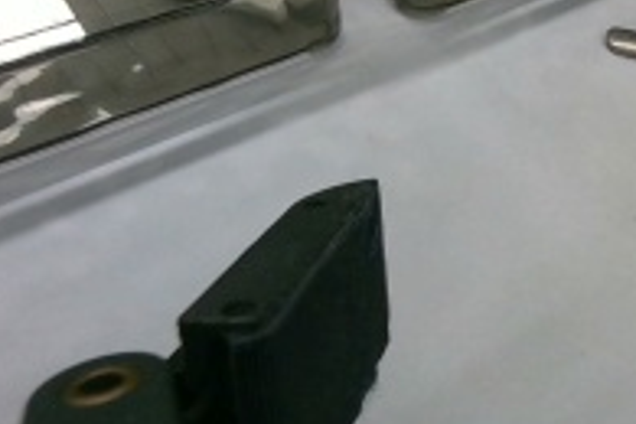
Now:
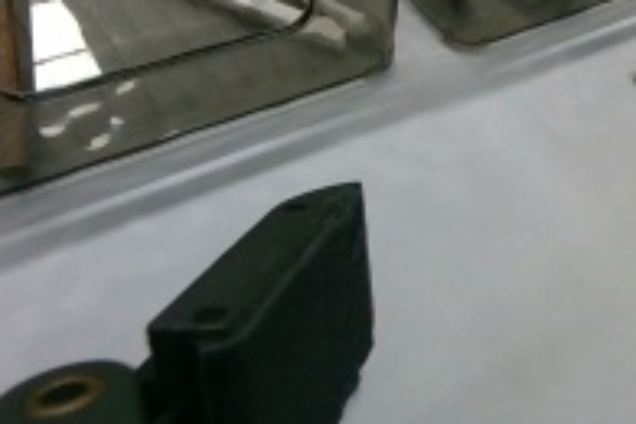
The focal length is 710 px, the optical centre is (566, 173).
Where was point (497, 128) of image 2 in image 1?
[455, 101]
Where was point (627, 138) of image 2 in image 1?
[598, 106]
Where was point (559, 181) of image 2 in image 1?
[522, 156]
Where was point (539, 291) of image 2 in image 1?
[500, 279]
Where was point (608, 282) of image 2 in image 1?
[575, 265]
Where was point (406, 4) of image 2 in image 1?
out of view
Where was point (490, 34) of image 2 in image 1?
out of view
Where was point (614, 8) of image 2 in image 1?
out of view
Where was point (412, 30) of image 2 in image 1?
out of view
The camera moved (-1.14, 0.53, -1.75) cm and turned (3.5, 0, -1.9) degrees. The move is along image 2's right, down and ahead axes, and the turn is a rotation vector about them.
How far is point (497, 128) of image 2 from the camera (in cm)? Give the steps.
In image 1: (455, 101)
Lens distortion: small
Without the rotation = (455, 101) rotated by (-3.5, 0, 1.9) degrees = (457, 141)
Parallax in x = 457 - 497 = -40 px
Pixels from centre = 457 - 566 = -109 px
Depth = (focal length × move right - pixels from centre × move ahead) / parallax = (710 × (-1.14) - (-109) × (-1.75)) / (-40) = (-809.4 - 190.75) / (-40) = -1000.15 / (-40) = 25.0 cm
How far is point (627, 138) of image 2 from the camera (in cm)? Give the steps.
In image 1: (598, 106)
Lens distortion: small
Without the rotation = (598, 106) rotated by (-3.5, 0, 1.9) degrees = (599, 151)
Parallax in x = 599 - 627 = -28 px
Pixels from centre = 599 - 566 = 33 px
Depth = (focal length × move right - pixels from centre × move ahead) / parallax = (710 × (-1.14) - 33 × (-1.75)) / (-28) = (-809.4 - (-57.75)) / (-28) = -751.65 / (-28) = 26.8 cm
